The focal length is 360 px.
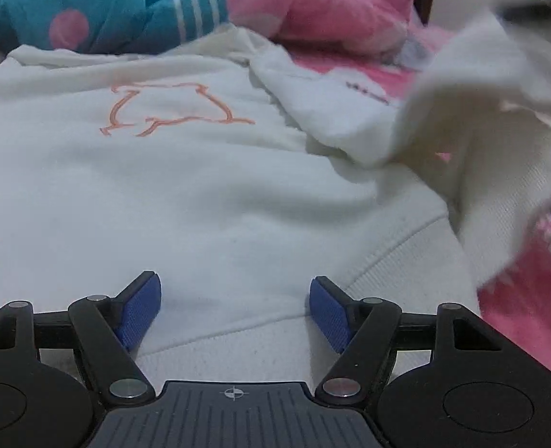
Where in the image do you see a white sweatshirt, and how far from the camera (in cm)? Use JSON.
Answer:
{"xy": [118, 181], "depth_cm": 19.4}

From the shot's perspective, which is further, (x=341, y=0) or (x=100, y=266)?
(x=341, y=0)

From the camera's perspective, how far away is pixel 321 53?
2.069 feet

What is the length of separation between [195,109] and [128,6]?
23.4 centimetres

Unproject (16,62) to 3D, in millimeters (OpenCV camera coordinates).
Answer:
(-281, -175, 290)

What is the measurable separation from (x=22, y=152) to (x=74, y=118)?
72 mm

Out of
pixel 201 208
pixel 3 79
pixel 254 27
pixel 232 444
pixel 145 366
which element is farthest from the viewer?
pixel 254 27

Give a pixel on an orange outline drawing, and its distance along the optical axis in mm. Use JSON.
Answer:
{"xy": [171, 109], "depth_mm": 293}

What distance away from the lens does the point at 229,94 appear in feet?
1.161

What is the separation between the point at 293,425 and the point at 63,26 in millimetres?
485

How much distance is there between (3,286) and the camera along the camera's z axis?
121mm

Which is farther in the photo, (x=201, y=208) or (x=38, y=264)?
(x=201, y=208)

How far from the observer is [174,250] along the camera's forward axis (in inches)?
6.49

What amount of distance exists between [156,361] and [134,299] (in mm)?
26

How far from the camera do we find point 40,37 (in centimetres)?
33.4

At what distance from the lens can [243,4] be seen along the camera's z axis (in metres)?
0.448

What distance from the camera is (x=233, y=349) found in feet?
0.425

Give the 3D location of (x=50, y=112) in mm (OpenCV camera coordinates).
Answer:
(-193, -95, 256)

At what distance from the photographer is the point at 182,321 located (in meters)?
0.133

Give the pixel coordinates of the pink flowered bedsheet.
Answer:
(546, 316)
